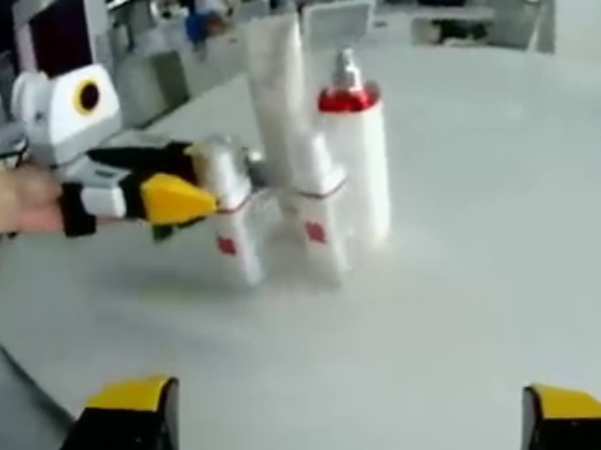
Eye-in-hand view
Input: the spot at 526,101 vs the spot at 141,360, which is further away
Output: The spot at 526,101.
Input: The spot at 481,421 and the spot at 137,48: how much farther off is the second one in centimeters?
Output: 297.1cm.
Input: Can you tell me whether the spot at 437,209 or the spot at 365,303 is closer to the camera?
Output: The spot at 365,303.
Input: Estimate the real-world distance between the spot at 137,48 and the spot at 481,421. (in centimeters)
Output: 395.1cm.
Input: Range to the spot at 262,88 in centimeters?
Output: 24.4cm.
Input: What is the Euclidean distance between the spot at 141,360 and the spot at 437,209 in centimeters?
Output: 28.3cm.
